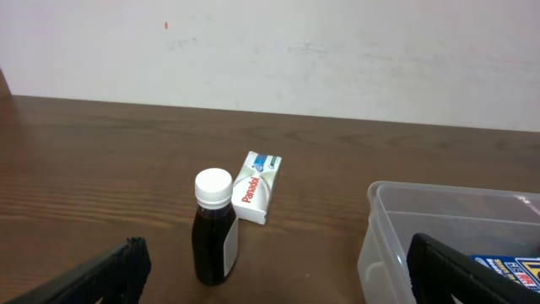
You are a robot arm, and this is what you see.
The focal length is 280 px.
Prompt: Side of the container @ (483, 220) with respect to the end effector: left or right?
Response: Right

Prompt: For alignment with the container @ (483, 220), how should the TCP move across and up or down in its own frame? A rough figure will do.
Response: Right by 21 centimeters, down by 10 centimeters

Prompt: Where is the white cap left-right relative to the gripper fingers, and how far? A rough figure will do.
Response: Left by 5 centimeters

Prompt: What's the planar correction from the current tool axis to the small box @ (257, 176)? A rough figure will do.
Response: Left by 2 centimeters, down by 12 centimeters

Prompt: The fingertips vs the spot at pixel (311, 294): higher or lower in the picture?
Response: Higher

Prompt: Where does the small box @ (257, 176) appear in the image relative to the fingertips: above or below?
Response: Above

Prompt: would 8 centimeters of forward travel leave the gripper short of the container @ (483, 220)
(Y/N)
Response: Y

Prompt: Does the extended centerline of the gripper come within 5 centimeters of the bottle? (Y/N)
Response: N

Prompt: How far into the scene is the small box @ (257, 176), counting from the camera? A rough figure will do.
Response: 37 centimeters

